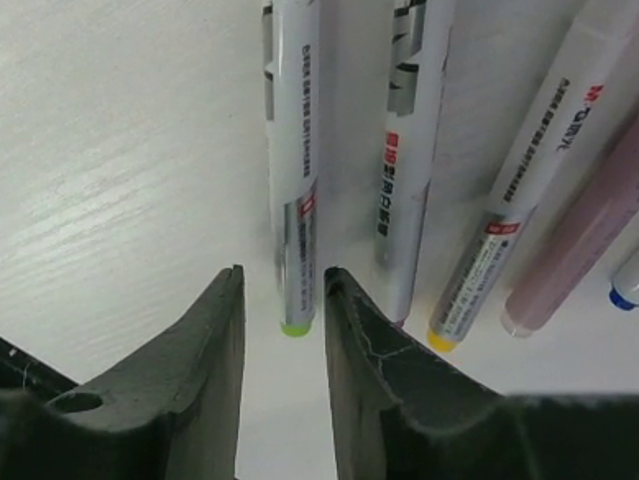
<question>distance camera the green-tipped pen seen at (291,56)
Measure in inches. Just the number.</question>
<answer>4.5</answer>
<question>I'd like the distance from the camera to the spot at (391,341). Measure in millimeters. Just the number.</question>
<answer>100</answer>
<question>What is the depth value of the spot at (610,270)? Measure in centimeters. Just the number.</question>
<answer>16.4</answer>
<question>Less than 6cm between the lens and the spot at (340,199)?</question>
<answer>No</answer>
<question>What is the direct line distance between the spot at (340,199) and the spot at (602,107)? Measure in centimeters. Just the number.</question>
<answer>5.7</answer>
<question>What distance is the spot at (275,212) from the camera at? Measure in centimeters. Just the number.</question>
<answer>13.9</answer>
